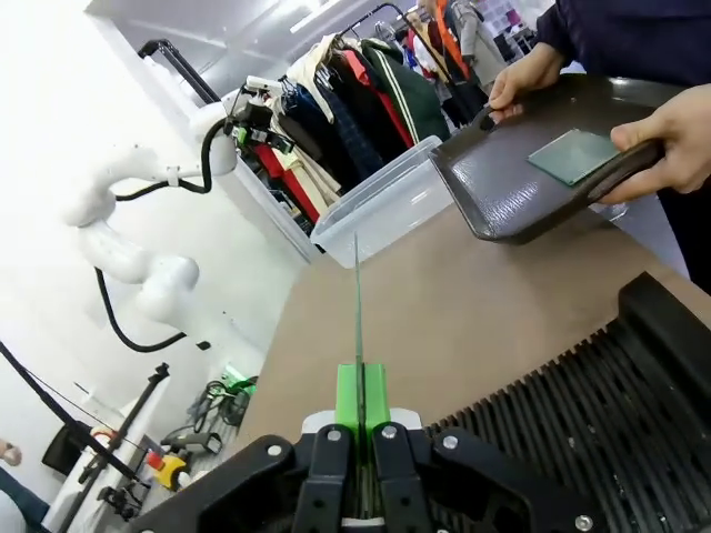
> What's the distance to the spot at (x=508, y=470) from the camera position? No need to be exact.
9 cm.
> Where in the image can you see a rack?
(x=594, y=434)
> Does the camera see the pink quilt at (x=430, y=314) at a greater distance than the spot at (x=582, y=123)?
Pink quilt not visible.
